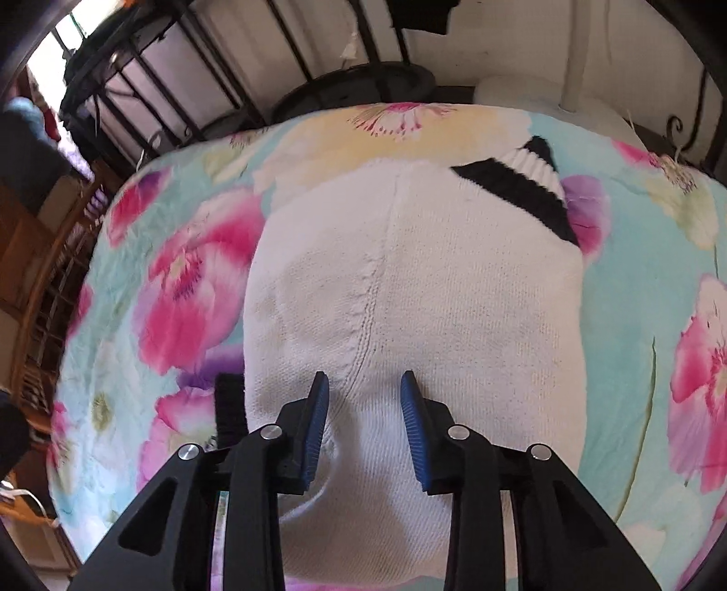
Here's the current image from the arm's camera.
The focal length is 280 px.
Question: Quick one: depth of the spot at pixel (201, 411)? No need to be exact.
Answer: Approx. 17 centimetres

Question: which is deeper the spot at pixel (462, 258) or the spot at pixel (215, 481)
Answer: The spot at pixel (462, 258)

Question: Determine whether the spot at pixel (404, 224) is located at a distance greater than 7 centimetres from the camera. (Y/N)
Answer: Y

